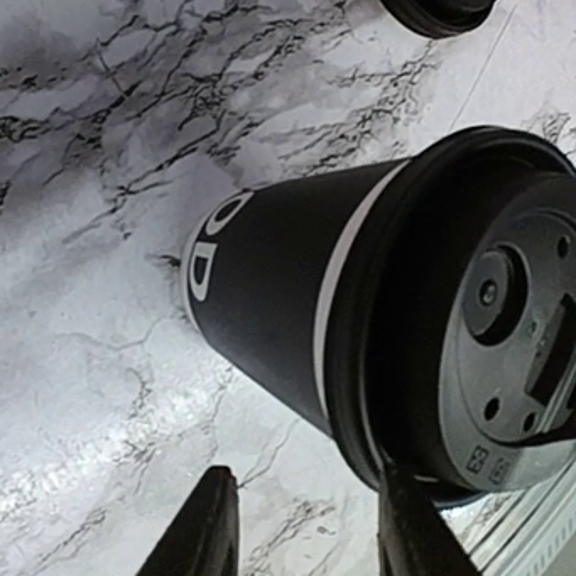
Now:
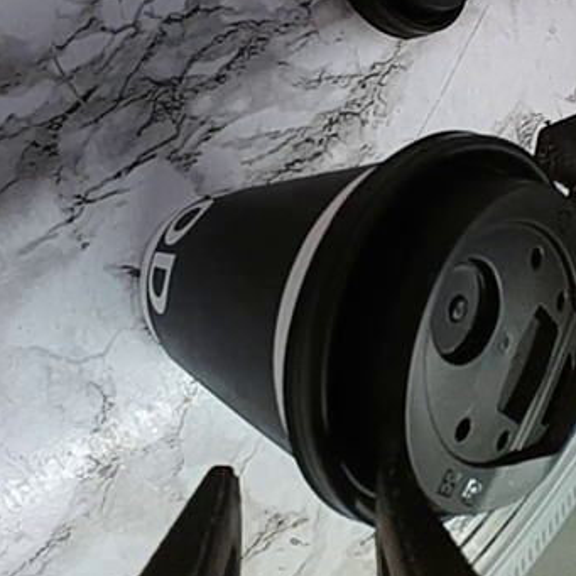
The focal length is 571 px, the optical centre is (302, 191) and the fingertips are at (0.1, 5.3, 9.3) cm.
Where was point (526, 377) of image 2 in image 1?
[552, 361]
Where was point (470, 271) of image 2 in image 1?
[500, 257]
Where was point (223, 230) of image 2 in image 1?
[263, 221]
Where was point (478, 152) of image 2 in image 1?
[508, 146]
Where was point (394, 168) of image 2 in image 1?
[428, 159]
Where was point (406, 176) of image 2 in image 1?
[440, 167]
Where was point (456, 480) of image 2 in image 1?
[485, 458]
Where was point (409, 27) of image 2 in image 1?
[440, 28]
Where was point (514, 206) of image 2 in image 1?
[541, 197]
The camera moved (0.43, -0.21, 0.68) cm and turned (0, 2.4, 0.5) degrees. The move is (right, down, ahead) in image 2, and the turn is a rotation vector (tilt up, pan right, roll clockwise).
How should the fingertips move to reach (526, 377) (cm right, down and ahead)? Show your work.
Same point in image 1: (552, 361)
Lens distortion: large, but it mostly cancels out here
With the camera's turn undone = (552, 361) rotated by (0, -2.4, -0.5) degrees = (525, 356)
Parallax in y = 356 - 377 = -21 px
Pixels from centre = 356 - 191 = 165 px
Depth = (focal length * move down - pixels from centre * move ahead) / parallax = (571 * (-0.21) - 165 * 0.68) / (-21) = (-119.91 - 112.2) / (-21) = -232.11 / (-21) = 11.1 cm
Right of the camera: about 4.7 cm
Down from the camera: about 3.9 cm
From the fingertips = (right, down, depth) - fingertips = (4.7, 3.9, 11.1) - (0.1, 5.3, 9.3) = (4.6, -1.4, 1.8) cm
If I closed now, would that point be between the fingertips? no
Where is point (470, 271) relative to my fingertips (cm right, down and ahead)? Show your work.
Same point in image 1: (500, 257)
Lens distortion: small
With the camera's turn undone = (500, 257) rotated by (0, -2.4, -0.5) degrees = (474, 255)
Parallax in y = 255 - 271 = -16 px
Pixels from centre = 255 - 191 = 64 px
Depth = (focal length * move down - pixels from centre * move ahead) / parallax = (571 * (-0.21) - 64 * 0.68) / (-16) = (-119.91 - 43.52) / (-16) = -163.43 / (-16) = 10.2 cm
Right of the camera = (x - centre x) * depth / focal length = (470 - 302) * 10.2 / 571 = 3.0 cm
Down from the camera = (y - centre y) * depth / focal length = (271 - 191) * 10.2 / 571 = 1.4 cm
From the fingertips = (right, down, depth) - fingertips = (3.0, 1.4, 10.2) - (0.1, 5.3, 9.3) = (2.9, -3.9, 0.9) cm
If I closed now, would that point be between the fingertips? no
